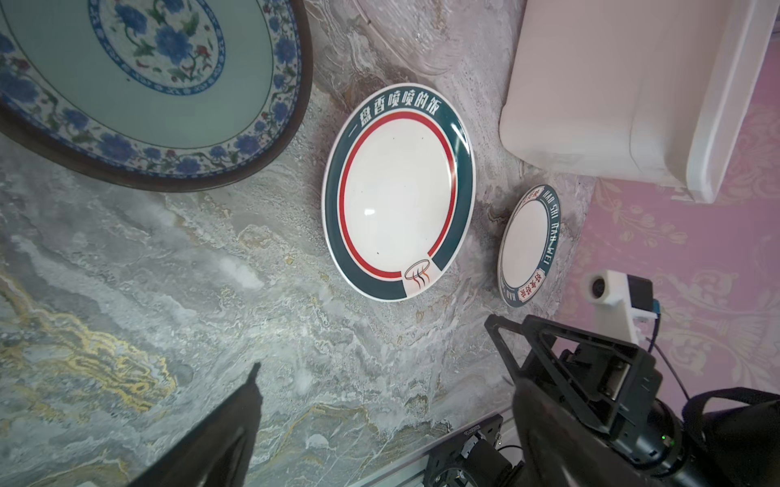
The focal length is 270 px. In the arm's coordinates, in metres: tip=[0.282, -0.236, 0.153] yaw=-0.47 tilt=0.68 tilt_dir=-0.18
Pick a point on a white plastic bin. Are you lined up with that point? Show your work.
White plastic bin: pixel (632, 83)
Going straight down, the gripper lands at: (265, 267)
Error right in the image ≈ 0.278 m
Error up in the image ≈ 0.128 m
Image right, in the arm's axes = (cos(yaw), sin(yaw)) = (cos(-0.47), sin(-0.47)) = (0.892, -0.453)
Image up, in the arm's axes = (-sin(yaw), cos(yaw)) = (0.453, 0.892)
Move = error right × image right + error up × image up = 0.278 × (0.892, -0.453) + 0.128 × (0.453, 0.892) = (0.306, -0.012) m
Goal = tip + move = (0.282, -0.236) + (0.306, -0.012) = (0.588, -0.248) m
Distance to move = √(0.306² + (-0.012)²) = 0.306 m
Lined up (within 0.02 m)? 0.306 ≥ 0.02, so no
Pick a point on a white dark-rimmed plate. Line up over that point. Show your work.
White dark-rimmed plate: pixel (529, 244)
Going straight down, the gripper lands at: (265, 267)
Error right in the image ≈ 0.395 m
Error up in the image ≈ -0.057 m, ignoring height (the point only appears above the landing spot because of the viewpoint)
Image right, in the arm's axes = (cos(yaw), sin(yaw)) = (cos(-0.47), sin(-0.47)) = (0.892, -0.453)
Image up, in the arm's axes = (-sin(yaw), cos(yaw)) = (0.453, 0.892)
Move = error right × image right + error up × image up = 0.395 × (0.892, -0.453) + (-0.057) × (0.453, 0.892) = (0.327, -0.230) m
Goal = tip + move = (0.282, -0.236) + (0.327, -0.230) = (0.609, -0.466) m
Distance to move = √(0.327² + (-0.230)²) = 0.400 m
Lined up before moving (within 0.02 m)? 0.400 ≥ 0.02, so no
